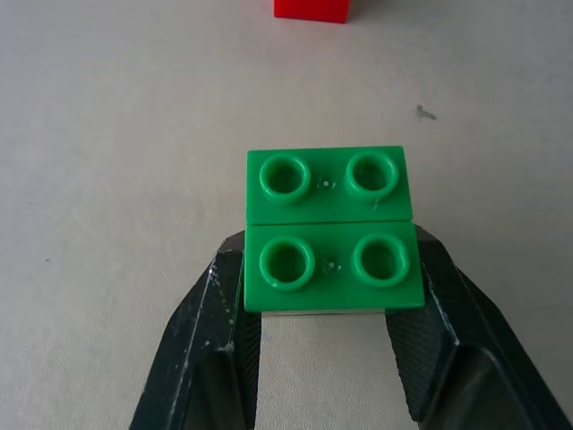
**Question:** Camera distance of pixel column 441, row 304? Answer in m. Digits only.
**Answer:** 0.06

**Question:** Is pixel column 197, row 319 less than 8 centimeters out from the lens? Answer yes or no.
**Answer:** yes

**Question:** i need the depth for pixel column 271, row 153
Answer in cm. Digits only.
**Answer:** 7

